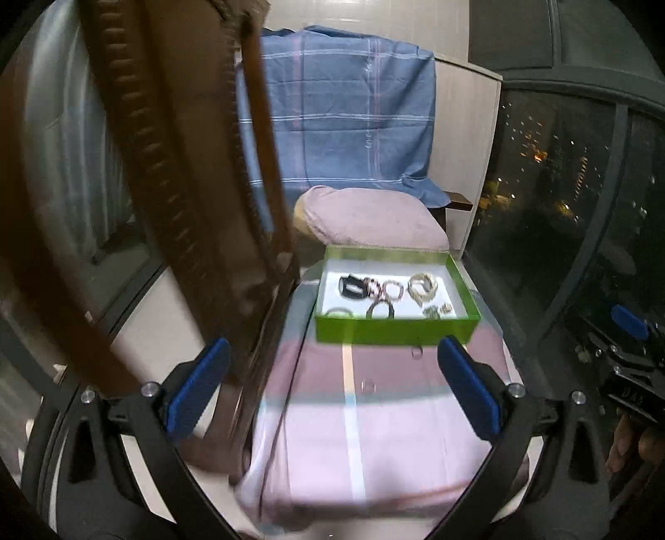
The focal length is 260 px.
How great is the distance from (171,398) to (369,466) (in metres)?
0.29

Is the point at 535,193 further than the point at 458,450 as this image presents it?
Yes

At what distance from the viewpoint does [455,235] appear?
133.1 cm

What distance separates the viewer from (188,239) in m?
0.17

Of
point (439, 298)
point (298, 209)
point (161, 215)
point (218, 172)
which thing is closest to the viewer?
point (161, 215)

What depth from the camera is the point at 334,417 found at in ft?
0.98

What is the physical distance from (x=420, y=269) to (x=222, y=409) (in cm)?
46.7

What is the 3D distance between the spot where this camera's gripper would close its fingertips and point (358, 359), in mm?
283

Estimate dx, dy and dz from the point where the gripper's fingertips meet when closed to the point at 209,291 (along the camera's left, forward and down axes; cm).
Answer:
(10.5, 6.9, -1.1)

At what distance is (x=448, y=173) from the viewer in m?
1.12

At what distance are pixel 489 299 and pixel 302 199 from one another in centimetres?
103.7

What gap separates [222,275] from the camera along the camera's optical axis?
226mm

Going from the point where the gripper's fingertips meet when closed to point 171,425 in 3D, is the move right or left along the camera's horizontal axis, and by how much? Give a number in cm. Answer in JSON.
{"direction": "left", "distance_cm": 4.8}

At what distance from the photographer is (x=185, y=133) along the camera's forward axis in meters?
0.16

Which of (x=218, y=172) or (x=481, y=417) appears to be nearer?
(x=481, y=417)

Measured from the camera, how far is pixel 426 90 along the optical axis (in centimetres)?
88.2

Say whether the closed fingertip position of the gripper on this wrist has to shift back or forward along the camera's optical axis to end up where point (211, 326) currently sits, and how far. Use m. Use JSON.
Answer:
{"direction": "forward", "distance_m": 0.074}

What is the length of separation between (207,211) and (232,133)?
0.11 meters

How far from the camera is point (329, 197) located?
73.2 centimetres

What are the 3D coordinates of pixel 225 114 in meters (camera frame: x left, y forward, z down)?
(0.118, 0.228, -0.164)

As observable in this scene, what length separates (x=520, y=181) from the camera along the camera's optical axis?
2.876 feet

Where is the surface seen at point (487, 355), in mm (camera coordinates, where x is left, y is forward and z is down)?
(-275, 372, 162)

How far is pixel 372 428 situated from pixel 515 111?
4.450 ft

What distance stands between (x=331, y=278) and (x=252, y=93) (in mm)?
388

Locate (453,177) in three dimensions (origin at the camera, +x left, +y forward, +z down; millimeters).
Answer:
(-604, 1131, -437)

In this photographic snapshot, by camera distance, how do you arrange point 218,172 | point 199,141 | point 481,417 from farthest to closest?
point 218,172, point 199,141, point 481,417

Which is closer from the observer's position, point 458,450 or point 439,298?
point 458,450
